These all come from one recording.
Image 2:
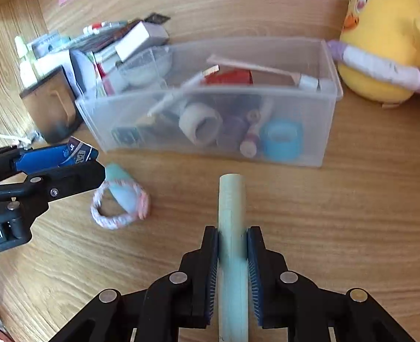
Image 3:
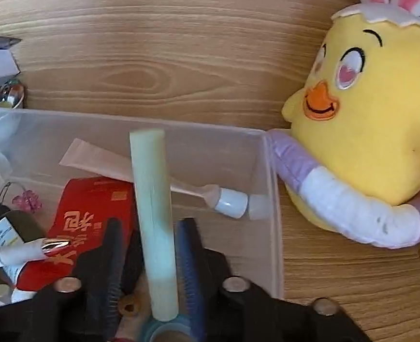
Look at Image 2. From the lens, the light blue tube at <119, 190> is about 0.189 meters away.
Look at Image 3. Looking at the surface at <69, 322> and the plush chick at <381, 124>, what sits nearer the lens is the surface at <69, 322>.
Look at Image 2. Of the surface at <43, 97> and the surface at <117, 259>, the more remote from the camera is the surface at <43, 97>.
